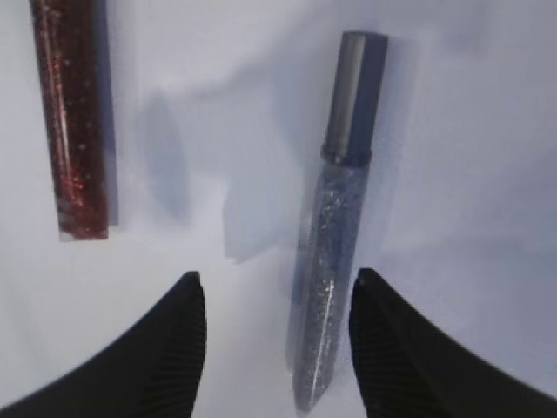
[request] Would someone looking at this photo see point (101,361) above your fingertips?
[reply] No.
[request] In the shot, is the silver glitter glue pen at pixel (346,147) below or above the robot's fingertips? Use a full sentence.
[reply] In the shot, the silver glitter glue pen at pixel (346,147) is above the robot's fingertips.
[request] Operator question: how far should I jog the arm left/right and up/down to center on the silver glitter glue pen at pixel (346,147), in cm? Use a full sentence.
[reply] Centering the claw on the silver glitter glue pen at pixel (346,147) means moving it 2 centimetres right and 4 centimetres up.
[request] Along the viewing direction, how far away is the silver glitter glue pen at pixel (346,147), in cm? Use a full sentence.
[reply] From the look of it, the silver glitter glue pen at pixel (346,147) is 11 centimetres from the camera.
